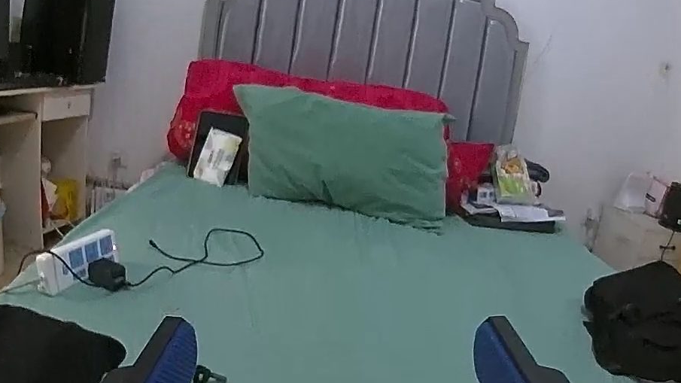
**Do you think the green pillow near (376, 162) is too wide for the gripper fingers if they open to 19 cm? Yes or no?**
Yes

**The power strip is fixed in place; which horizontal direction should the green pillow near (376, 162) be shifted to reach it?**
Left

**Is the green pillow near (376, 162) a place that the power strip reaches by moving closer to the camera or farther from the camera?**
Farther

